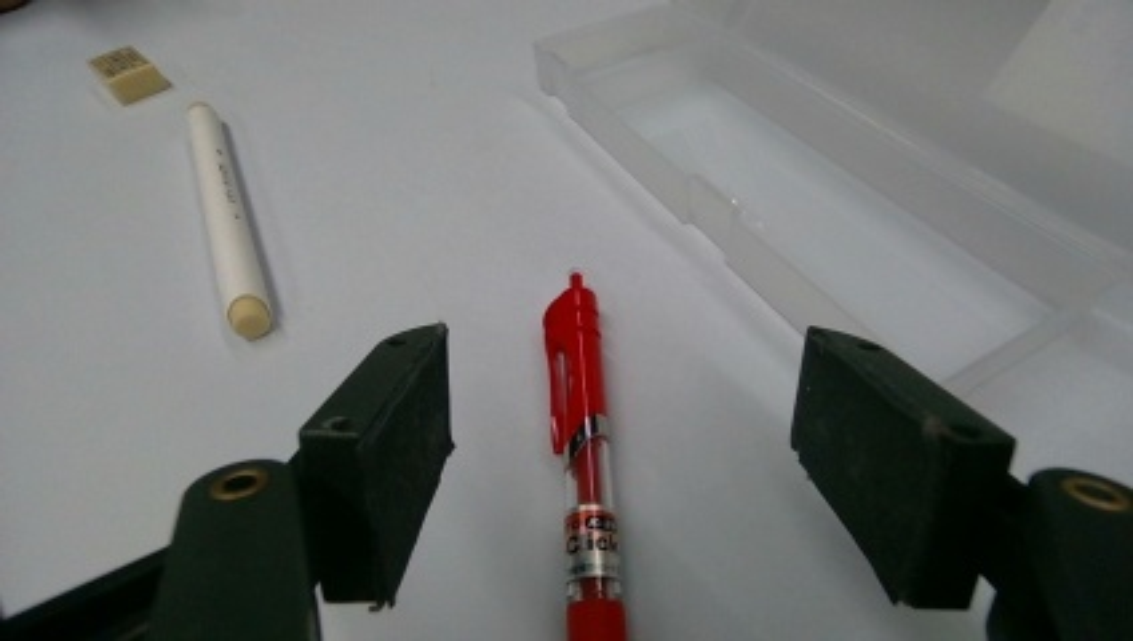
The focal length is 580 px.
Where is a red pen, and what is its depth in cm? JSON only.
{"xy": [581, 428], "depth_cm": 14.2}
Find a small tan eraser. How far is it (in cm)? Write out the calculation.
Position in the image: (126, 73)
Endpoints: (111, 88), (145, 62)
Size in pixels = √((145 - 111)² + (88 - 62)²) = 43 px
Real size ≈ 2.0 cm
Distance from the camera = focal length · real size / size in pixels = 580 · 2.0 / 43 = 27.0 cm
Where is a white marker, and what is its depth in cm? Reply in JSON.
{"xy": [241, 287], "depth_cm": 17.8}
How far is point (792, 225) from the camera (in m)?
0.20
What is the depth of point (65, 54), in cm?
32.4
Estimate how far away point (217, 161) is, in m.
0.23
